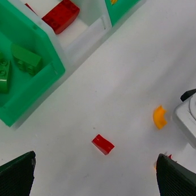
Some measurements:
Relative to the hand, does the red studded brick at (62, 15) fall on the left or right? Left, I think.
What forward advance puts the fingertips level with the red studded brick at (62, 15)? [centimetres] 30.2 cm more.
